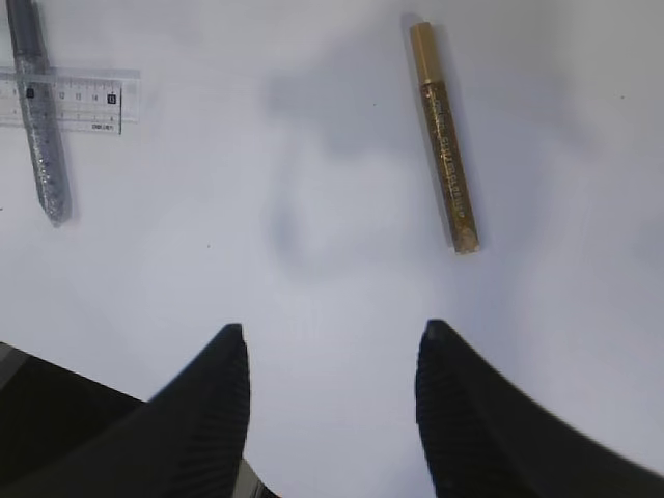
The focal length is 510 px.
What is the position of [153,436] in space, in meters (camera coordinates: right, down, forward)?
(-0.026, 0.030, 0.074)

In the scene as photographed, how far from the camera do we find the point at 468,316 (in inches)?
11.98

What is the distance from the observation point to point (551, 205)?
29.4 centimetres

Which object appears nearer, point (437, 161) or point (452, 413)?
point (452, 413)

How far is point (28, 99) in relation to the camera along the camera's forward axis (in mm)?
285

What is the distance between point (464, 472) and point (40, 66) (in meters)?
0.31

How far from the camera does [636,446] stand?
31.0 cm

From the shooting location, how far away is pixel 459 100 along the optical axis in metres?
0.29

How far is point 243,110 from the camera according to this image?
0.29 metres

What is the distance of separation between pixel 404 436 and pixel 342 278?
106 millimetres

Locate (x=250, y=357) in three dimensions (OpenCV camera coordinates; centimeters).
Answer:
(-5.1, 7.8, 31.3)

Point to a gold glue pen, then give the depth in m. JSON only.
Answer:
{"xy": [443, 135], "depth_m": 0.279}

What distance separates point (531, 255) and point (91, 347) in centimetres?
27.2

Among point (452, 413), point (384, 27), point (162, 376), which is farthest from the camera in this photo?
point (162, 376)

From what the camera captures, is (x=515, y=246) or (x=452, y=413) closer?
(x=452, y=413)

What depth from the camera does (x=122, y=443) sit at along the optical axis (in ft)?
0.24

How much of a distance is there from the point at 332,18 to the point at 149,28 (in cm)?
10.3

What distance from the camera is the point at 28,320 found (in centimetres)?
31.7
